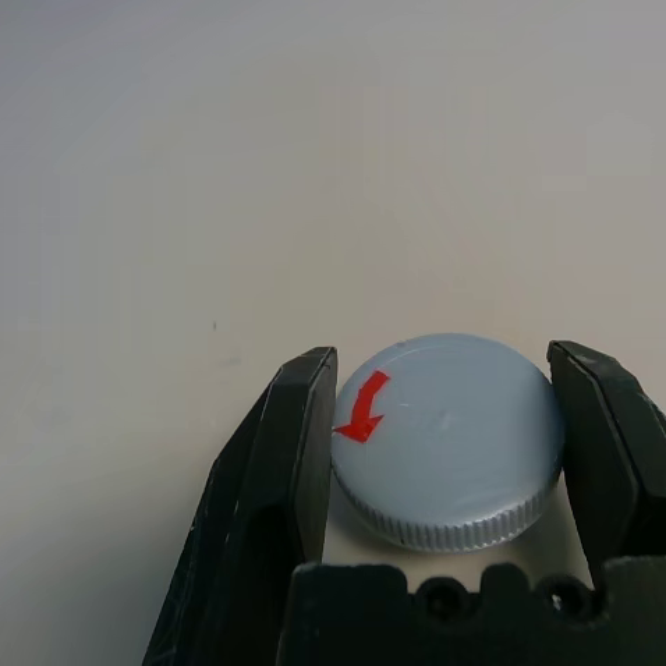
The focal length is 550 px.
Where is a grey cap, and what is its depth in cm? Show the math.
Position in the image: (446, 440)
Edges: (447, 333), (447, 552)
Size in the image = 552 − 333 = 219 px
True size ≈ 4.7 cm
Distance from the camera = focal length × true size ÷ size in the image = 550 × 4.7 ÷ 219 = 11.8 cm
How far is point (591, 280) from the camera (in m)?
0.16
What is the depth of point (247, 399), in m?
0.15
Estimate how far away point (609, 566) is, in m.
0.06
